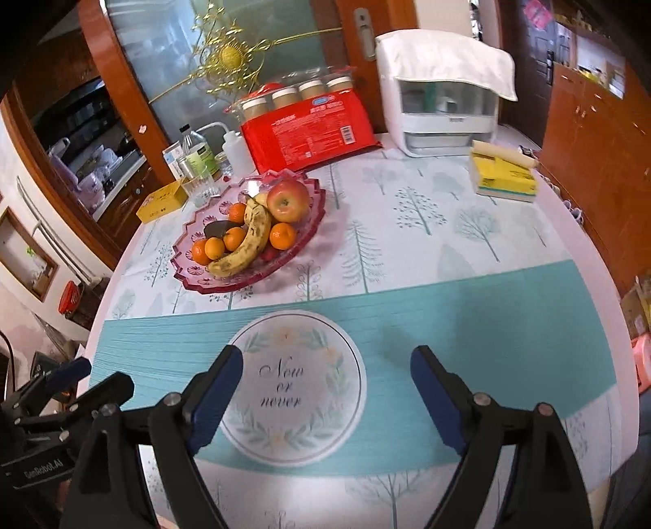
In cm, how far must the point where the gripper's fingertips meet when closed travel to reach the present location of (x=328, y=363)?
16.8

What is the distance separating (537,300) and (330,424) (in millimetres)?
322

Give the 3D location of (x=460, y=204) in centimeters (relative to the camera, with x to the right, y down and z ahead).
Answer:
(24.0, -13.5, 38.5)

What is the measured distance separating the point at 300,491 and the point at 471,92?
72.6 cm

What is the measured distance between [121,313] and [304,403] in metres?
0.473

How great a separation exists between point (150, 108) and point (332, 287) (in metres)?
0.784

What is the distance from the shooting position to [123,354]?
354mm

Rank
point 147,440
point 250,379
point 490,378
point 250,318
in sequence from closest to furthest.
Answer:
1. point 147,440
2. point 490,378
3. point 250,379
4. point 250,318

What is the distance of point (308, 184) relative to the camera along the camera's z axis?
396mm

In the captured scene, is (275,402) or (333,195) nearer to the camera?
(275,402)

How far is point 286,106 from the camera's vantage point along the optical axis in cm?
43.4

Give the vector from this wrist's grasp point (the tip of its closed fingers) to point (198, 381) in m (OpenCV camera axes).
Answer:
(-0.053, 0.005, -0.044)

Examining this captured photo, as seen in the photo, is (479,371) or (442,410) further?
(479,371)

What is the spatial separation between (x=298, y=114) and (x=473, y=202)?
1.298 ft

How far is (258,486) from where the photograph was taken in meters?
0.209

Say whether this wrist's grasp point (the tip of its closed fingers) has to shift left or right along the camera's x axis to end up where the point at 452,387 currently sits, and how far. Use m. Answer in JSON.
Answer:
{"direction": "right", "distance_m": 0.049}

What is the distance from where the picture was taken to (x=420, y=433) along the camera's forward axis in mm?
215

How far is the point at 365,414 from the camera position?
0.242m

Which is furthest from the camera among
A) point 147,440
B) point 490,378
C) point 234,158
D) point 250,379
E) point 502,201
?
point 234,158

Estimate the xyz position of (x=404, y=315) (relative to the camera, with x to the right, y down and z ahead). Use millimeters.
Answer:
(98, 45, 298)

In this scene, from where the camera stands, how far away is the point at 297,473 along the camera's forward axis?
215 millimetres

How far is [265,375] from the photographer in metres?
0.291

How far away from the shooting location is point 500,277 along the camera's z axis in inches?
11.51

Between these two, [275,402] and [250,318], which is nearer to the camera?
[275,402]

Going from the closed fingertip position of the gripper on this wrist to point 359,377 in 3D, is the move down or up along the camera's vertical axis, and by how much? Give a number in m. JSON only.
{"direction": "down", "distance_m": 0.075}

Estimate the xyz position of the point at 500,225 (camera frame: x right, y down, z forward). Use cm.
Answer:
(29.7, -9.3, 34.2)

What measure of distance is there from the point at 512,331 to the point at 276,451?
0.324 metres
